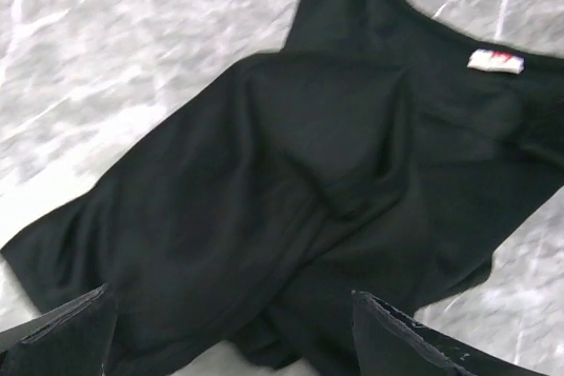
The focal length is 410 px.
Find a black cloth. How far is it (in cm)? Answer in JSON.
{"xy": [254, 202], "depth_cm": 22.2}
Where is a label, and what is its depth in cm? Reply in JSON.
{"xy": [485, 60], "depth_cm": 27.6}
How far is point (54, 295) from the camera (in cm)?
22.1
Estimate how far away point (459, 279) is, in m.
0.269
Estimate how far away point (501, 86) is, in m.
0.272
